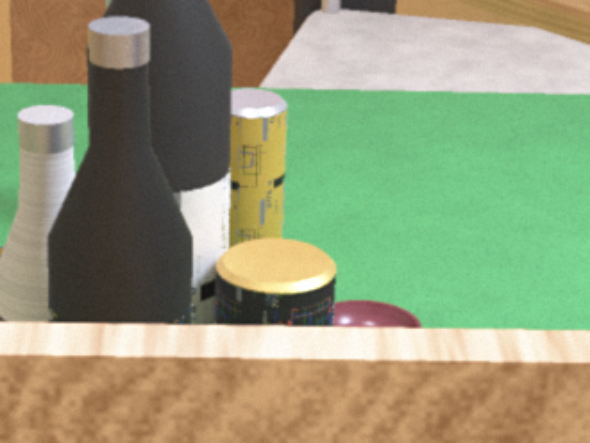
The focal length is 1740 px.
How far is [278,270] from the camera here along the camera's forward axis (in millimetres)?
1058

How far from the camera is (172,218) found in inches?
35.07

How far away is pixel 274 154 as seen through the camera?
126.6 centimetres

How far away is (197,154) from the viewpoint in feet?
3.427

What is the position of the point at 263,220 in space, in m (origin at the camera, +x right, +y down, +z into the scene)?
(-0.023, -0.001, 1.282)

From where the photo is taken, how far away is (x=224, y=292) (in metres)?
1.058

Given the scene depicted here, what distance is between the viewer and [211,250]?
1.079 metres

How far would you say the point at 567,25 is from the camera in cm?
55.5

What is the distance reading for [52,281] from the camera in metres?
0.899

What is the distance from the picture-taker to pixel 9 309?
3.172 feet
